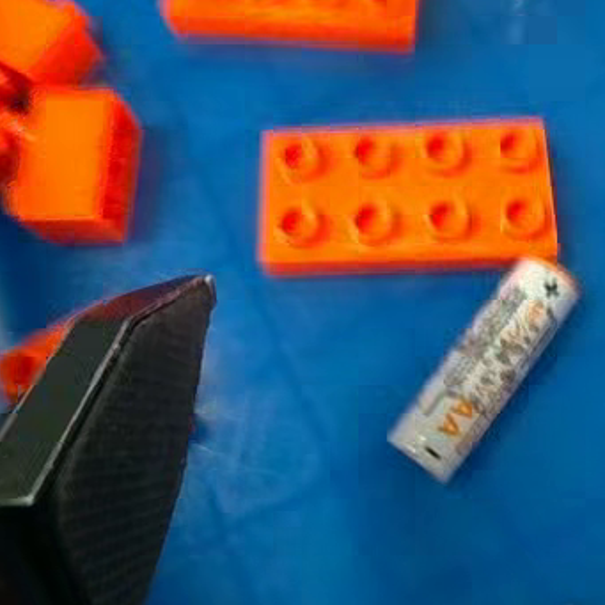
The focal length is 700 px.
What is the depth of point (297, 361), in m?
0.149
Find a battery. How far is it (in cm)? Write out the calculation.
Pixel: (490, 359)
Opposite edges: (416, 461), (558, 266)
Size in pixels = sqrt((558 - 416)^2 + (461 - 266)^2) = 241 px
Real size: about 4.8 cm
Distance from the camera = focal length * real size / size in pixels = 700 * 4.8 / 241 = 13.9 cm
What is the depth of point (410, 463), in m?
0.140
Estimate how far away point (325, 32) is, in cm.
17.5
